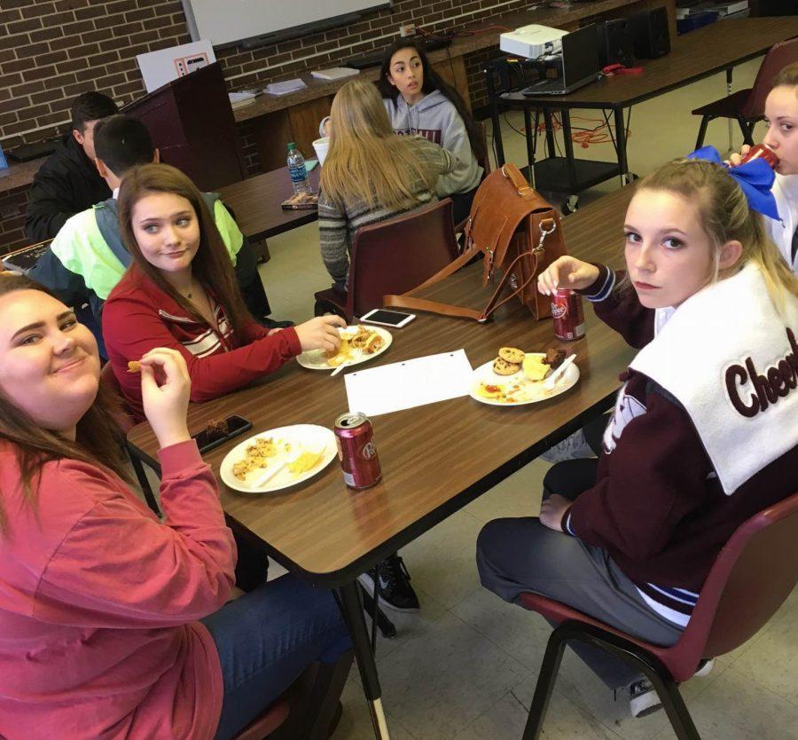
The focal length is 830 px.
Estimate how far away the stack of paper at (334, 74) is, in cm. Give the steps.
Opposite edges: (313, 78), (359, 70)
True size ≈ 34.7 cm
Apparent size = √((359 − 313)² + (78 − 70)²) = 47 px
Depth = focal length × true size / apparent size = 830 × 34.7 / 47 = 612.8 cm
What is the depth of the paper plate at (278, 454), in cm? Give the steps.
Opposite edges: (220, 477), (336, 441)
True size ≈ 23.3 cm
Apparent size = √((336 − 220)² + (477 − 441)²) = 121 px
Depth = focal length × true size / apparent size = 830 × 23.3 / 121 = 159.8 cm
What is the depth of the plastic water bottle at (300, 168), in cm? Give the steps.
Opposite edges: (292, 142), (302, 194)
True size ≈ 22.3 cm
Apparent size = √((302 − 292)² + (194 − 142)²) = 53 px
Depth = focal length × true size / apparent size = 830 × 22.3 / 53 = 349.2 cm
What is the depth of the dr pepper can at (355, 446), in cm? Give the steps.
Opposite edges: (350, 412), (365, 489)
True size ≈ 13.3 cm
Apparent size = √((365 − 350)² + (489 − 412)²) = 78 px
Depth = focal length × true size / apparent size = 830 × 13.3 / 78 = 141.5 cm
